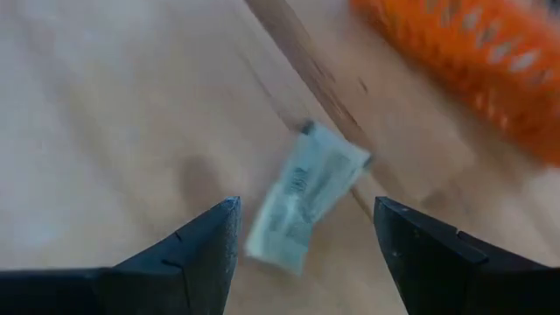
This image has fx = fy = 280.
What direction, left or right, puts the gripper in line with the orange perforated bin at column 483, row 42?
Right.

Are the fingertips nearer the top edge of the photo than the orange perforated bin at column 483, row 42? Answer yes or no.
No.

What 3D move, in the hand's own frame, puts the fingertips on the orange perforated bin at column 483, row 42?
Right 75 mm, then up 60 mm, then forward 34 mm.

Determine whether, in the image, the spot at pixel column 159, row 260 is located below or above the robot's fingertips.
Below.

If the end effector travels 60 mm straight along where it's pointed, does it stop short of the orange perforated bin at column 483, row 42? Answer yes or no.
No.

